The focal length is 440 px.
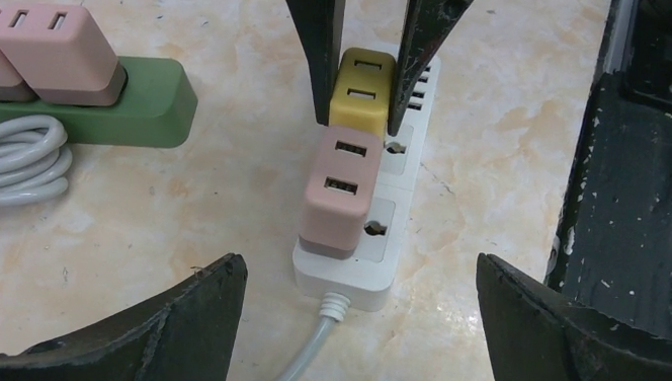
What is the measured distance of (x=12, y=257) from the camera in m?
0.235

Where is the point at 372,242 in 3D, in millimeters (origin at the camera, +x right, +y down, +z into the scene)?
(18, 25, 204)

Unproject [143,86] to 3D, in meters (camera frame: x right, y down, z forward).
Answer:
(-0.110, -0.059, 0.257)

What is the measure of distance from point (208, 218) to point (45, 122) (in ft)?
0.327

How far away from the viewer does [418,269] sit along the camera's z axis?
231mm

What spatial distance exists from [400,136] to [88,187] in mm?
180

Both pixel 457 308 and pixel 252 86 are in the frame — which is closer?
pixel 457 308

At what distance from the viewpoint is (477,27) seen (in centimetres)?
32.9

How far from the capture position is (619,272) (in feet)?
0.744

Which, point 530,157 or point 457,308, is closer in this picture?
point 457,308

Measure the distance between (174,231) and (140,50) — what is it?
14.7 cm

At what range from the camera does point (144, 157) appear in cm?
26.7

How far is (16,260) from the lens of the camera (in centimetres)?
23.4

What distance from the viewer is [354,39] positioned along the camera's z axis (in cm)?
32.0

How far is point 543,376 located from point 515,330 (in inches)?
0.71

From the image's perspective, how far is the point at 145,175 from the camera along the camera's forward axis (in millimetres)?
261

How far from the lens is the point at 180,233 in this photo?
242mm

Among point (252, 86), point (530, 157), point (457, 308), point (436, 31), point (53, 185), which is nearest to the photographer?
point (436, 31)

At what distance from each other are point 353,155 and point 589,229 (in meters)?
0.157

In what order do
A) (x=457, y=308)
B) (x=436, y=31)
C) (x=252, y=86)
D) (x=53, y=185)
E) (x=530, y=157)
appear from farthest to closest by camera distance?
(x=252, y=86)
(x=530, y=157)
(x=53, y=185)
(x=457, y=308)
(x=436, y=31)

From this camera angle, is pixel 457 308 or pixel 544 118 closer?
pixel 457 308

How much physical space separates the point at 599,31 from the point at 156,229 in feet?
1.129

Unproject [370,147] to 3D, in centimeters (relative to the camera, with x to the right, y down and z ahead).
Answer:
(1.4, -1.7, 17.7)
